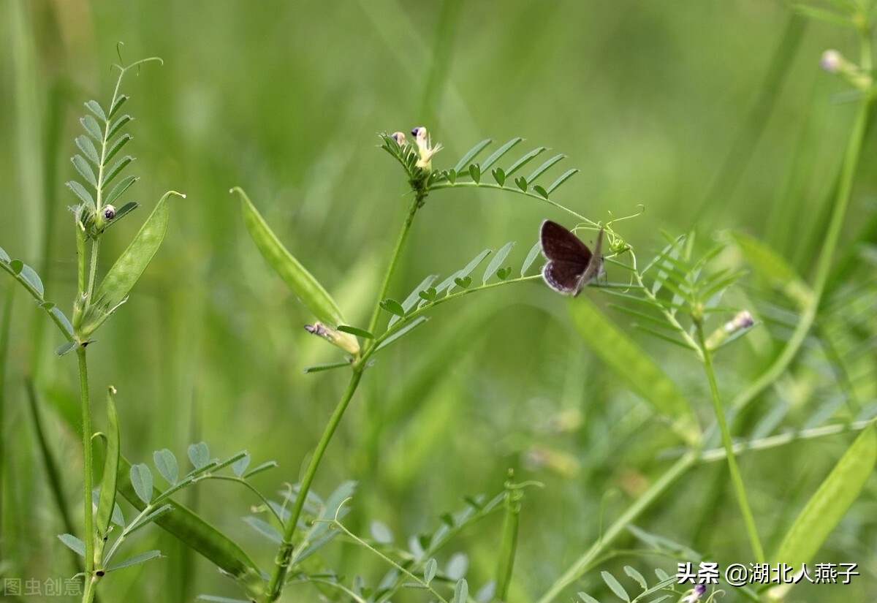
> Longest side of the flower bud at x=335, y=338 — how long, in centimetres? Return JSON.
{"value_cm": 1.2}
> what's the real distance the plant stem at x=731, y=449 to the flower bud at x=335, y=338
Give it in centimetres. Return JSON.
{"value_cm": 9.2}
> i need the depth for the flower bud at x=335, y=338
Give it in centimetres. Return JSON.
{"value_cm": 28.7}
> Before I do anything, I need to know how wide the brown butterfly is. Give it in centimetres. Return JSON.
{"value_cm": 1.5}
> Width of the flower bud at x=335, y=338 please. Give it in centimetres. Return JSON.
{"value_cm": 0.3}
